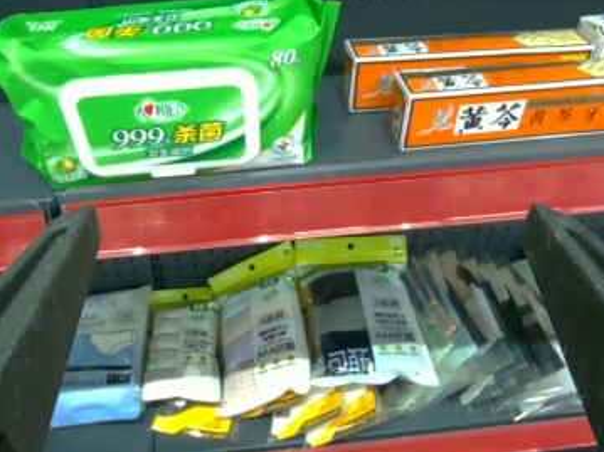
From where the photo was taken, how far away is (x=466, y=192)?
0.414 metres

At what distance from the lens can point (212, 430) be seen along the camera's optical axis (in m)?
0.690

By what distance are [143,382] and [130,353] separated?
1.76 inches

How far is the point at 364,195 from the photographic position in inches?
15.63

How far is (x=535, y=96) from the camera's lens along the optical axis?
0.408 metres

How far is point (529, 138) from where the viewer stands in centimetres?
43.3

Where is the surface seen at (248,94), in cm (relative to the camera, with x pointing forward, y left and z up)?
(33.1, 3.3, 7.9)

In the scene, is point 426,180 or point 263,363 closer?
point 426,180

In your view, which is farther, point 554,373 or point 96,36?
point 554,373

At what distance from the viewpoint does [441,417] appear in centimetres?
76.6

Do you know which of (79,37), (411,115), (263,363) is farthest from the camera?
(263,363)

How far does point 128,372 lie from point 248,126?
18.90 inches

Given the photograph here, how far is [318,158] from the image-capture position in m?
0.399

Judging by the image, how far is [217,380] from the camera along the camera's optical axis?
0.713 metres

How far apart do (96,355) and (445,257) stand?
556 millimetres

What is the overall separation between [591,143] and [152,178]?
0.326 meters

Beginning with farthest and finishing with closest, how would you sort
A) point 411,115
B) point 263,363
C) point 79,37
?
1. point 263,363
2. point 411,115
3. point 79,37

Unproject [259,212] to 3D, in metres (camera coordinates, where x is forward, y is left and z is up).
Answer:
(0.382, 0.030, 0.009)

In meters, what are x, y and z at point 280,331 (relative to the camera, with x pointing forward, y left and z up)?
(0.725, 0.031, -0.143)

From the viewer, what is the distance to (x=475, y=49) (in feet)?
1.445

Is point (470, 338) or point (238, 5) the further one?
point (470, 338)

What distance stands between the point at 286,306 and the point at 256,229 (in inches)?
14.99

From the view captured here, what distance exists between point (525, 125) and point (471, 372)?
0.469 metres
